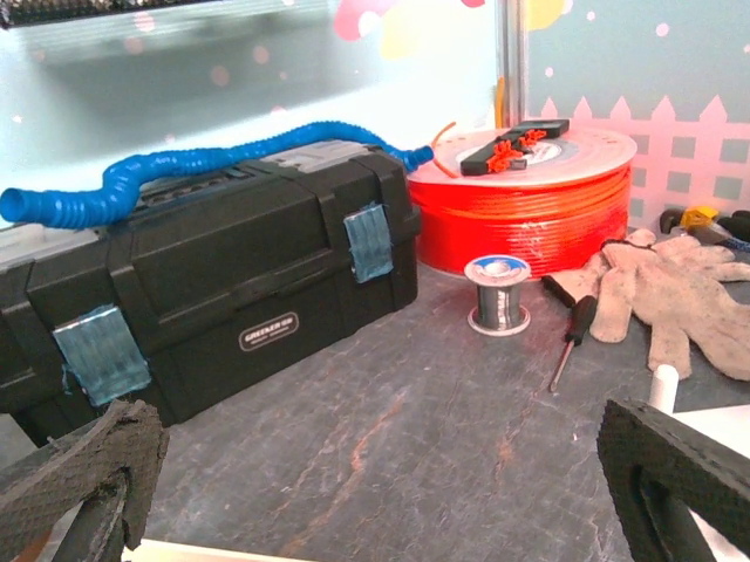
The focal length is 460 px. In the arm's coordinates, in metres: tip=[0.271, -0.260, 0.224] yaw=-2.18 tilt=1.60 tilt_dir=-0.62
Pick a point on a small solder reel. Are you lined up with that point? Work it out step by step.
Small solder reel: at (498, 293)
Spot straight below the gripper: below the picture
Error right in the picture ≈ 0.089 m
Error up in the picture ≈ 0.345 m
Picture right, in the arm's axes = (cos(yaw), sin(yaw)) = (cos(-2.18), sin(-2.18)) = (-0.572, -0.820)
Picture up, in the arm's axes = (-sin(yaw), cos(yaw)) = (0.820, -0.572)
Move = error right × picture right + error up × picture up = 0.089 × (-0.572, -0.820) + 0.345 × (0.820, -0.572) = (0.232, -0.270) m
Target = tip + move = (0.271, -0.260) + (0.232, -0.270) = (0.503, -0.530) m
Distance to move = √(0.232² + (-0.270)²) = 0.356 m
Lined up (within 0.02 m)? 0.356 ≥ 0.02, so no
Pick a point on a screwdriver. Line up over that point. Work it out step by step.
Screwdriver: at (571, 340)
Spot straight below the gripper: below the picture
Error right in the picture ≈ 0.148 m
Error up in the picture ≈ 0.309 m
Picture right, in the arm's axes = (cos(yaw), sin(yaw)) = (cos(-2.18), sin(-2.18)) = (-0.572, -0.820)
Picture up, in the arm's axes = (-sin(yaw), cos(yaw)) = (0.820, -0.572)
Move = error right × picture right + error up × picture up = 0.148 × (-0.572, -0.820) + 0.309 × (0.820, -0.572) = (0.169, -0.298) m
Target = tip + move = (0.271, -0.260) + (0.169, -0.298) = (0.440, -0.558) m
Distance to move = √(0.169² + (-0.298)²) = 0.343 m
Lined up to begin with (within 0.02 m)? 0.343 ≥ 0.02, so no
